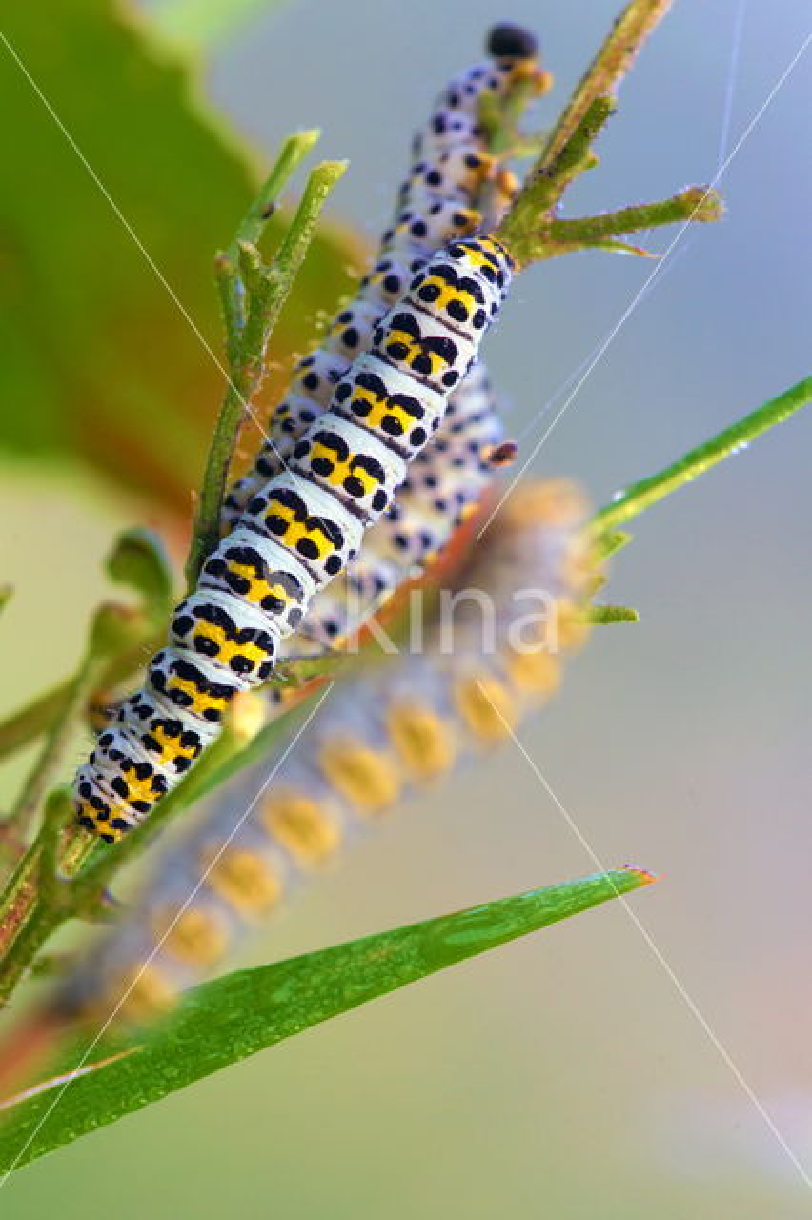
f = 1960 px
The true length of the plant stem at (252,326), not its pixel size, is 0.030 m.
